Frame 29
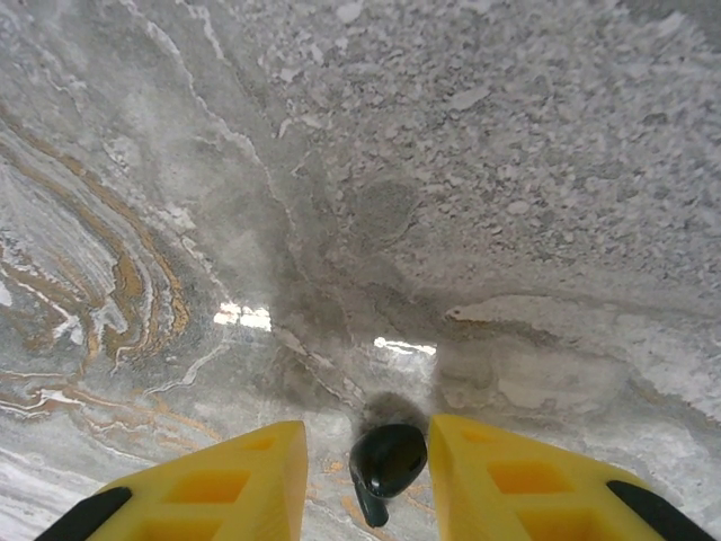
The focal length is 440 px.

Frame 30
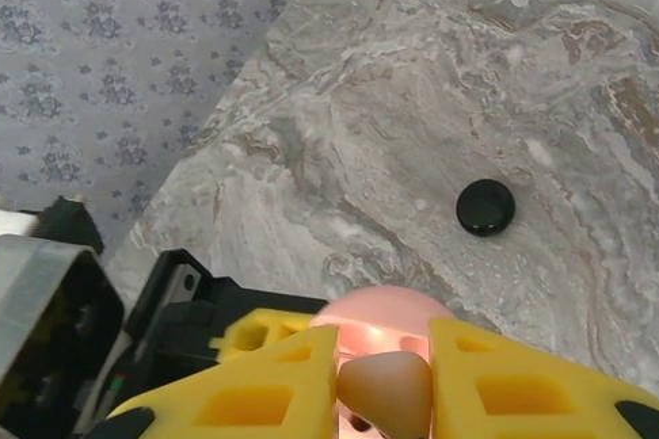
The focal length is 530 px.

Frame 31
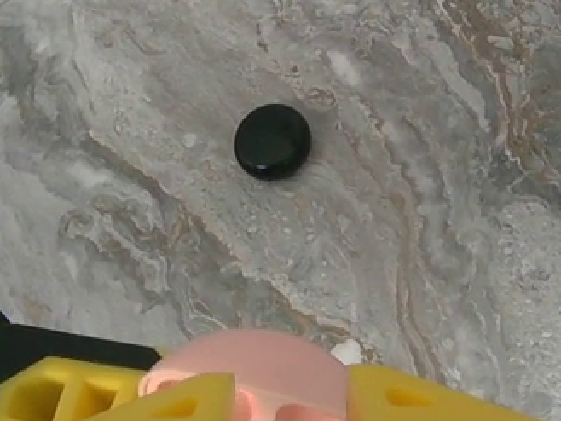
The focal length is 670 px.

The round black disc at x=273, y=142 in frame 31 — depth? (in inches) About 15.9 inches
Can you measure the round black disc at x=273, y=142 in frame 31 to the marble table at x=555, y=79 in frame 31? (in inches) About 6.5 inches
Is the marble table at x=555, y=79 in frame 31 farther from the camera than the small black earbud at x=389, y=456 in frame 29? Yes
